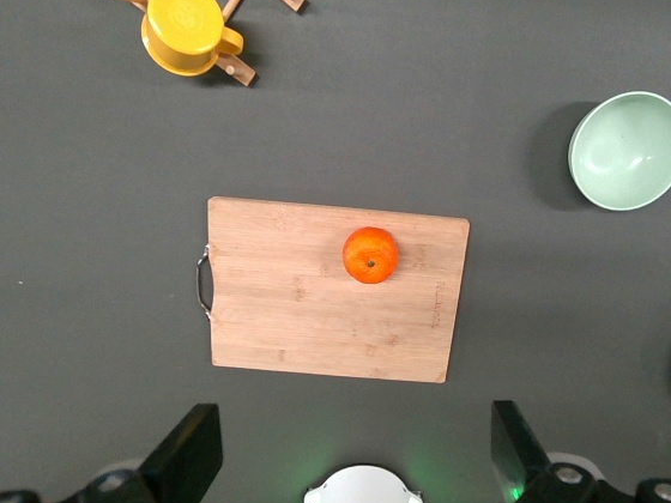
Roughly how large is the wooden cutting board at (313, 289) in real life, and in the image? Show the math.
Real size ≈ 32.4 cm
Edges: (213, 281), (456, 301)
Size in pixels = √((456 - 213)² + (301 - 281)²) = 244 px
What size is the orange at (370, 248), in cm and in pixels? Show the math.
Real size ≈ 6.8 cm
Edges: (370, 226), (370, 283)
Size in pixels = 283 - 226 = 57 px
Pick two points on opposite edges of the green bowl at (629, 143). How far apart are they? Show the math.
Real size ≈ 12.8 cm
Edges: (591, 112), (667, 188)
Size in pixels = √((667 - 591)² + (188 - 112)²) = 107 px
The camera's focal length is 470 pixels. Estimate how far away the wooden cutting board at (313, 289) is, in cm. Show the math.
Depth = focal length × real size / size in pixels = 470 × 32.4 / 244 = 62.4 cm
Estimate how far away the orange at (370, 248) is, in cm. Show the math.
Depth = focal length × real size / size in pixels = 470 × 6.8 / 57 = 56.1 cm
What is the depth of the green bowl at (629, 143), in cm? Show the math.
Depth = focal length × real size / size in pixels = 470 × 12.8 / 107 = 56.2 cm
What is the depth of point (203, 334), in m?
0.65
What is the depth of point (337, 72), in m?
0.55
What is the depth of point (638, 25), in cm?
53.9
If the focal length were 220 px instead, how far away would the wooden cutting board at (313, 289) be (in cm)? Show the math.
Depth = focal length × real size / size in pixels = 220 × 32.4 / 244 = 29.2 cm
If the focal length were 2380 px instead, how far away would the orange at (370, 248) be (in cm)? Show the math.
Depth = focal length × real size / size in pixels = 2380 × 6.8 / 57 = 283.9 cm
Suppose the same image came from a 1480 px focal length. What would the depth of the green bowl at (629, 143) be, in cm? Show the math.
Depth = focal length × real size / size in pixels = 1480 × 12.8 / 107 = 177.0 cm
